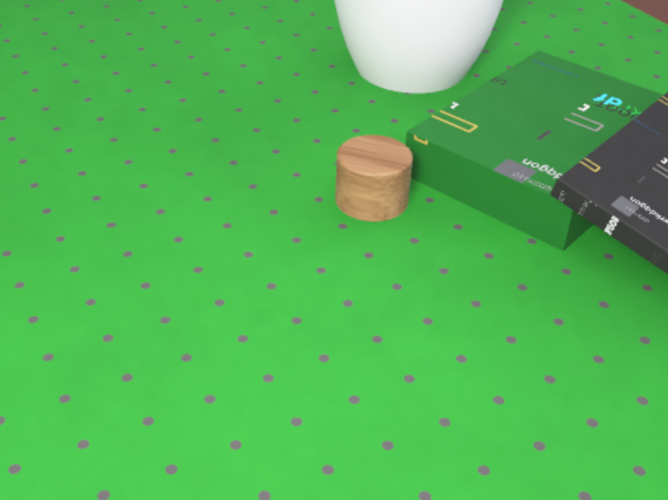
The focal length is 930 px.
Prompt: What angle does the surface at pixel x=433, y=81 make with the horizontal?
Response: 65°

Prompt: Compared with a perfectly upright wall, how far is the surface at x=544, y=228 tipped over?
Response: 0°

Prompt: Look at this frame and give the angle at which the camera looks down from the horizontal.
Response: 38°

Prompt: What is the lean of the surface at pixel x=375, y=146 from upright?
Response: 90°

